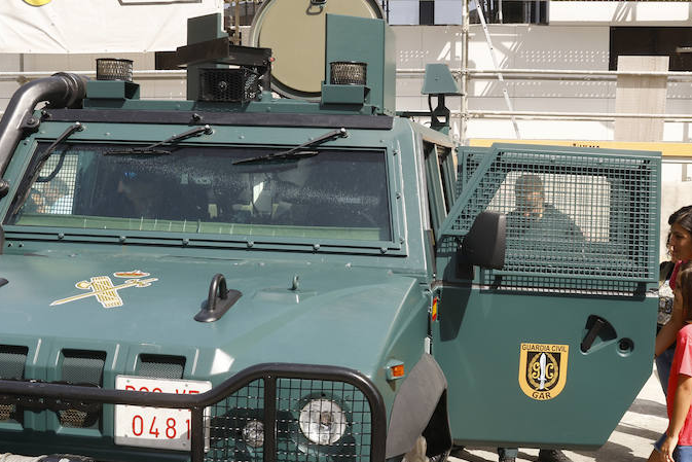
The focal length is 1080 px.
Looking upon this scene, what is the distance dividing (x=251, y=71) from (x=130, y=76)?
2.32 feet

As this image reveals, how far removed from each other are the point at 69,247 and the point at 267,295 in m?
1.28

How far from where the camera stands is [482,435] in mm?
4848

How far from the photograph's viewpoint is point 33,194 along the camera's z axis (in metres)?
5.13

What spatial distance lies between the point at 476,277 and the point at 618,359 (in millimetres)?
737

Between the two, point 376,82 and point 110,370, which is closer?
point 110,370

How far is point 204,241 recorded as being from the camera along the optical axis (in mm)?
4803

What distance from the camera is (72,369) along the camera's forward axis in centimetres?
350

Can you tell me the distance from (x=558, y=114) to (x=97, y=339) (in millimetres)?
12626

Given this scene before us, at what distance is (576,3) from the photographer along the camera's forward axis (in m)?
16.3

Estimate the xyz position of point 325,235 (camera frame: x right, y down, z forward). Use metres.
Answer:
(-0.09, 0.02, 4.77)

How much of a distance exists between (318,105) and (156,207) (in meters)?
1.04

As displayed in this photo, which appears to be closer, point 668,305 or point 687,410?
point 687,410

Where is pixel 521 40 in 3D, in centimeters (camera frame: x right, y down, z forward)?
(264, -284, 1625)

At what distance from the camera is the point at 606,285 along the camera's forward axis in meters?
4.77

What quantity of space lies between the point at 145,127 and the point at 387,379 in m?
2.15

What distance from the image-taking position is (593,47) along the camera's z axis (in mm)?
16198

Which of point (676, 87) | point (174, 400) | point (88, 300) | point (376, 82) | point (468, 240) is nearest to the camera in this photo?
point (174, 400)

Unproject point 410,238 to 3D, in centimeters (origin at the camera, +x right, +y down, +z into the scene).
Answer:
(28, 3, 471)

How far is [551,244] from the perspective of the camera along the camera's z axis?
4852 millimetres

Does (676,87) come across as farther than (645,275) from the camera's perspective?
Yes

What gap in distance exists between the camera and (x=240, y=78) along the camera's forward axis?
536 centimetres

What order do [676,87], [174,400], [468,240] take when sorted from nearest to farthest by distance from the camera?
[174,400], [468,240], [676,87]
